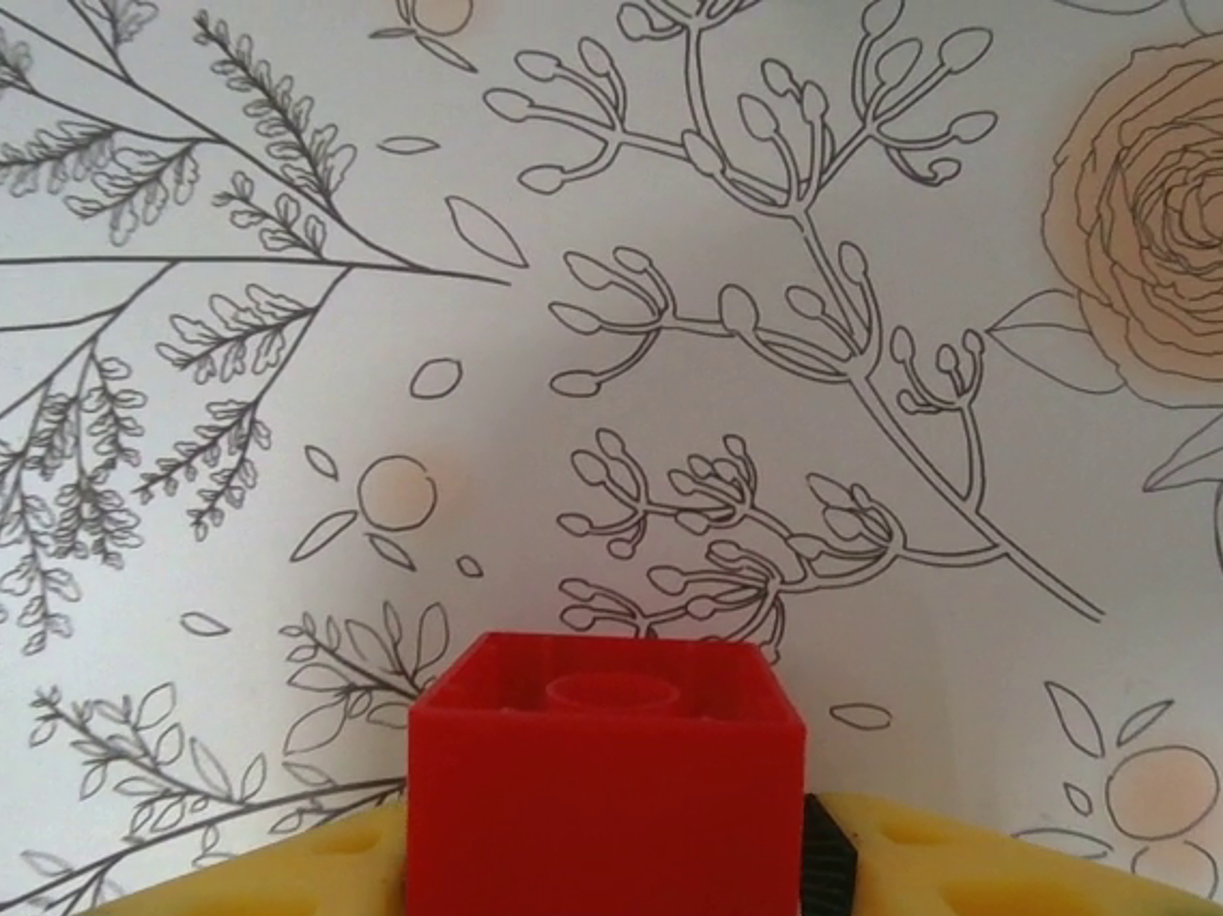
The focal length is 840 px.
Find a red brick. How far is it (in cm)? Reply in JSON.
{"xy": [605, 807], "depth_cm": 6.7}
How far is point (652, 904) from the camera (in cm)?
6.7
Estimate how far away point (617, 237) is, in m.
0.09
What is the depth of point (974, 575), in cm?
9.5
